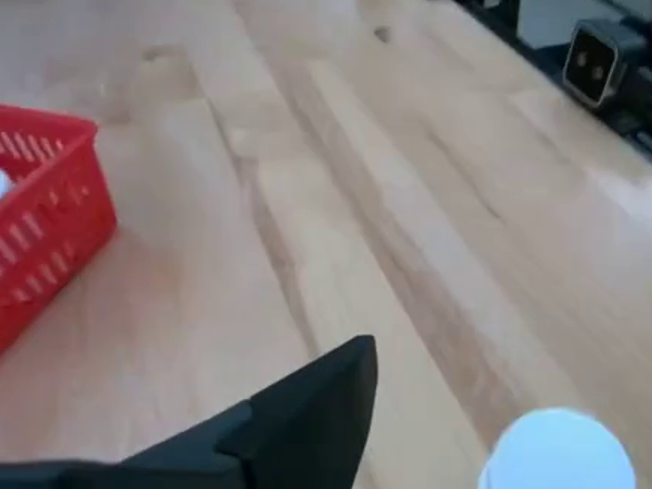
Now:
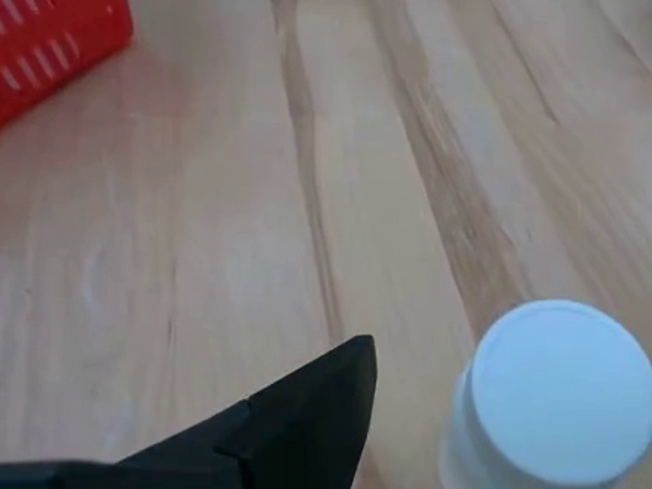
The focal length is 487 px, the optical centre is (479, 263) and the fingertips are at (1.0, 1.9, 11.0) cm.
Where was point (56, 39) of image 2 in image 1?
[56, 251]
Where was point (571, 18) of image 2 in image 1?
[495, 124]
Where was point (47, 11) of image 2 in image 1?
[49, 232]
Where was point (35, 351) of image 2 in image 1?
out of view
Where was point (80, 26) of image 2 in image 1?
[75, 233]
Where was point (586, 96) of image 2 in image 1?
[522, 191]
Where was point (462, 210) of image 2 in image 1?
[440, 322]
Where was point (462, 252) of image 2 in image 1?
[449, 361]
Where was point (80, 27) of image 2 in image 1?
[75, 234]
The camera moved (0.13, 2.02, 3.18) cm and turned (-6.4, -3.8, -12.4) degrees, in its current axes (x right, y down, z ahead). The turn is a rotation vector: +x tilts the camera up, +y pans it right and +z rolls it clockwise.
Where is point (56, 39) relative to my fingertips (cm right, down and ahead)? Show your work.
Match in image 1: (56, 251)
Lens distortion: small
Without the rotation = (56, 251) rotated by (6.4, 3.8, 12.4) degrees = (120, 114)
Parallax in y = 114 − 39 = 75 px
Pixels from centre = 114 − 263 = -149 px
Depth = (focal length × move down − pixels from centre × move ahead) ÷ parallax = (487 × 2.02 − (-149) × 3.18) ÷ 75 = (983.74 − (-473.82)) ÷ 75 = 1457.56 ÷ 75 = 19.4 cm
Right of the camera ≈ -17.1 cm
Down from the camera ≈ -9.1 cm
From the fingertips = (right, down, depth) − fingertips = (-17.1, -9.1, 19.4) − (1.0, 1.9, 11.0) = (-18.1, -11.0, 8.4) cm
Would the fingertips close on that exact spot? no
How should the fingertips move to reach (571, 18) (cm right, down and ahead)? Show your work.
Match in image 1: (495, 124)
Lens distortion: small
Without the rotation = (495, 124) rotated by (6.4, 3.8, 12.4) degrees = (565, 73)
Parallax in y = 73 − 18 = 55 px
Pixels from centre = 73 − 263 = -190 px
Depth = (focal length × move down − pixels from centre × move ahead) ÷ parallax = (487 × 2.02 − (-190) × 3.18) ÷ 55 = (983.74 − (-604.2)) ÷ 55 = 1587.94 ÷ 55 = 28.9 cm
Right of the camera ≈ 5.5 cm
Down from the camera ≈ -14.7 cm
From the fingertips = (right, down, depth) − fingertips = (5.5, -14.7, 28.9) − (1.0, 1.9, 11.0) = (4.5, -16.6, 17.9) cm
Would the fingertips close on that exact spot? no
